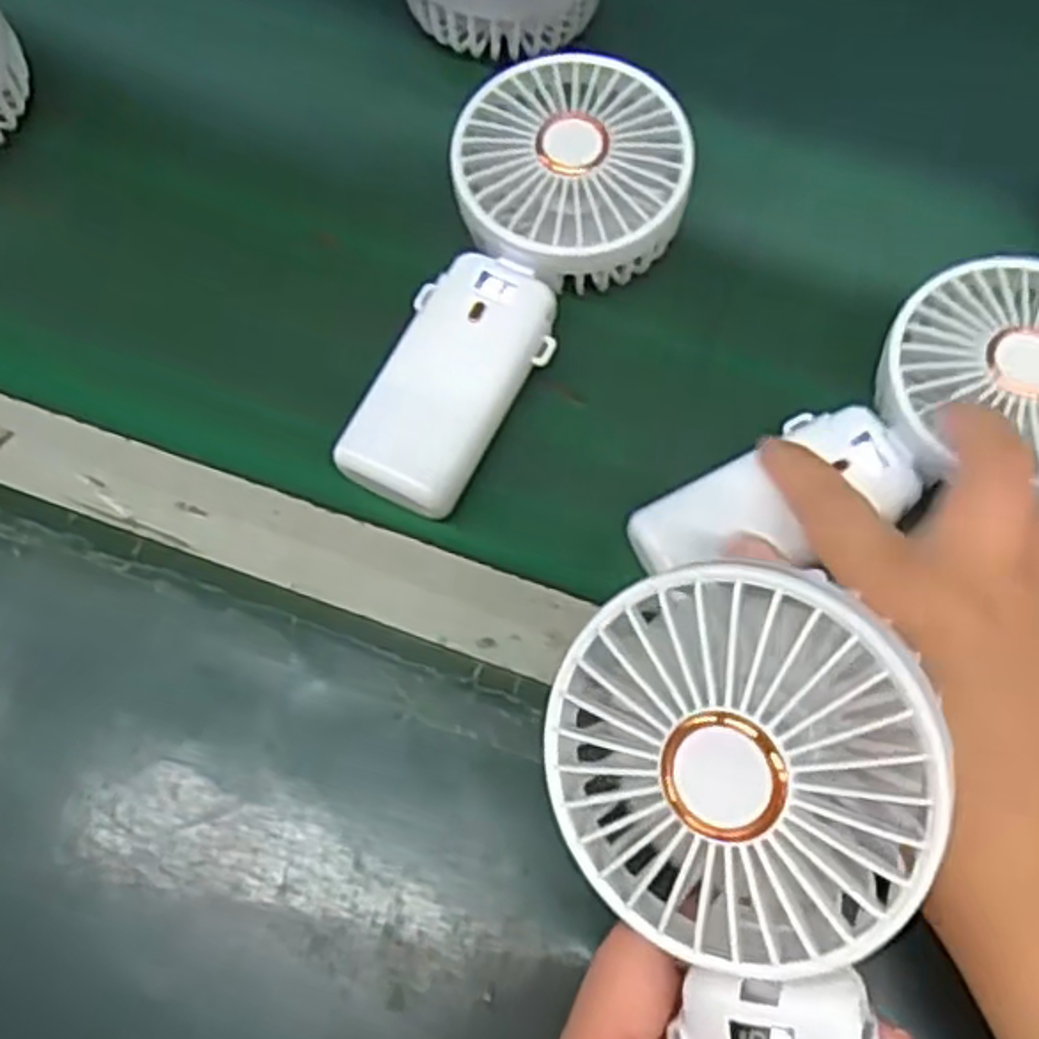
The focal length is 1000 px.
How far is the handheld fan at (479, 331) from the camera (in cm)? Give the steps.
Opposite edges: (612, 58), (437, 519)
Real span ≈ 18.2 cm
Span in the image = √((612 − 437)² + (519 − 58)²) = 493 px
Depth = focal length × real span / span in the image = 1000 × 18.2 / 493 = 36.9 cm
